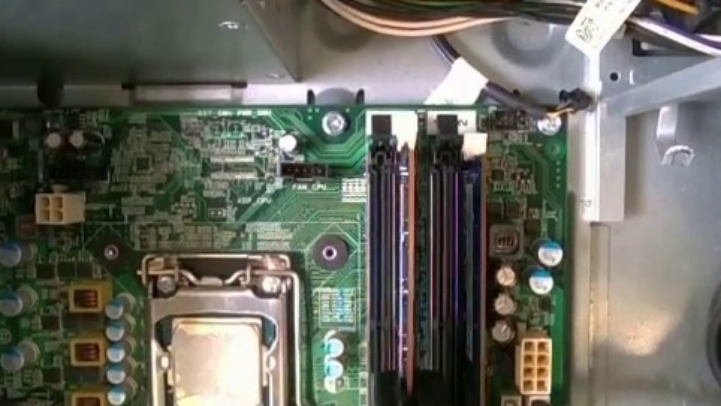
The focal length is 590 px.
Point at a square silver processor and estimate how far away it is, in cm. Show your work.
Position in the image: (216, 373)
Edge pixels: (171, 365), (262, 365)
Size in the image = 262 − 171 = 91 px
Actual size ≈ 3.1 cm
Depth = focal length × actual size ÷ size in the image = 590 × 3.1 ÷ 91 = 20.1 cm
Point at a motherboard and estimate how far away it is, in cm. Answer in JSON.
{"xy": [129, 291], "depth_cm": 20.2}
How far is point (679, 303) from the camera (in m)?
0.219
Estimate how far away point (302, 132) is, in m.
0.200
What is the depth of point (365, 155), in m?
0.199
